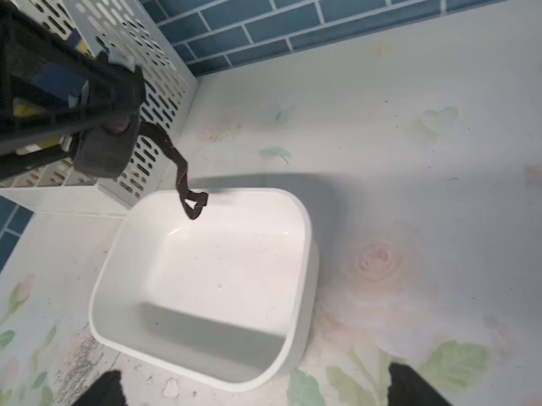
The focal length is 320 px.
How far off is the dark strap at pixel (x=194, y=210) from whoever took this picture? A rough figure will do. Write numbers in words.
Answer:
fourteen inches
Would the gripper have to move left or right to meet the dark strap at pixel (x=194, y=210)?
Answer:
left
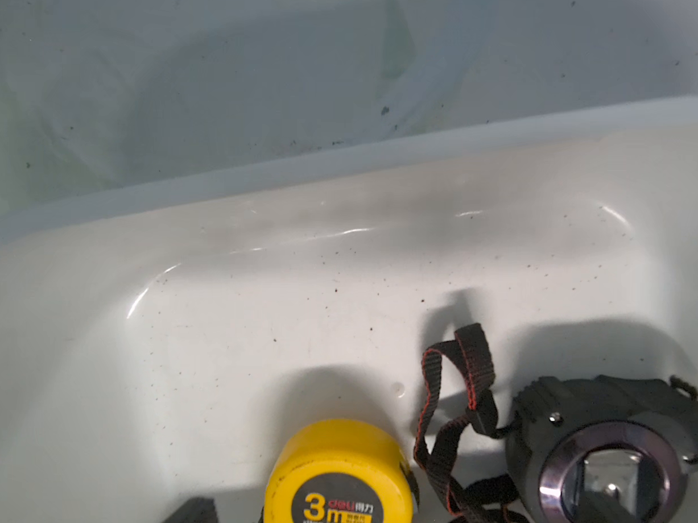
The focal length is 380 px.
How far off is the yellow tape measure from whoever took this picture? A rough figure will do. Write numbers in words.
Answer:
six inches
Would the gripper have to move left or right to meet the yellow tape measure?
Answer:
left
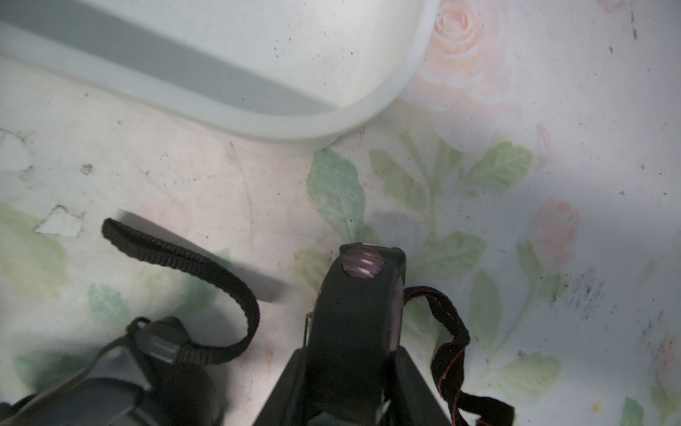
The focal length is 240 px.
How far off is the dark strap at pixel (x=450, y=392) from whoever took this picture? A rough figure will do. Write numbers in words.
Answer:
five inches
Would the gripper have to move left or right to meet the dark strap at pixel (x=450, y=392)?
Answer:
right
